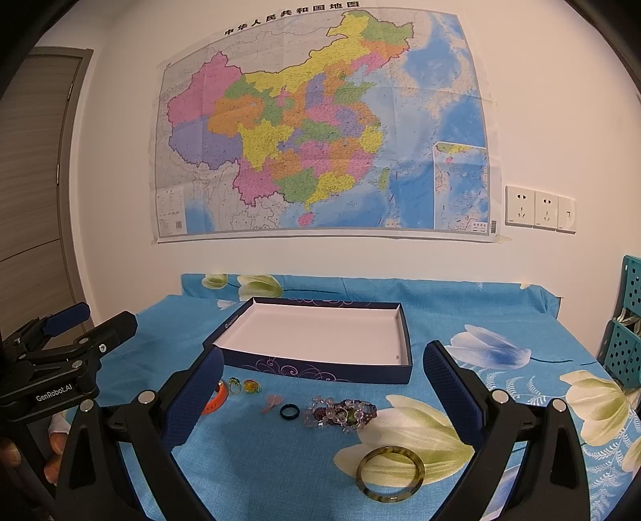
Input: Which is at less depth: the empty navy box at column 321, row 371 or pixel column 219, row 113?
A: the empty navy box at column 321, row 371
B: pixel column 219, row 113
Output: A
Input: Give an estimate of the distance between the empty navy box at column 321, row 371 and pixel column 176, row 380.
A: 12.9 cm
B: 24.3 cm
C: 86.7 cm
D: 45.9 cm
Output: B
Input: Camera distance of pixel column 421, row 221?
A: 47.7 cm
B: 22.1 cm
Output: A
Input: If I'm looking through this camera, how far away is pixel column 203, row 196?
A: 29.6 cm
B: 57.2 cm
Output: B
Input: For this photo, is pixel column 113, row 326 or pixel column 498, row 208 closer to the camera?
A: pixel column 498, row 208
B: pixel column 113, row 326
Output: B
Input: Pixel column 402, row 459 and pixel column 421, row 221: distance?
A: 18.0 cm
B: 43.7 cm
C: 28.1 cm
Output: B
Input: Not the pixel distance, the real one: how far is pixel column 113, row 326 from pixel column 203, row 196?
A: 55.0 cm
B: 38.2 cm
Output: A
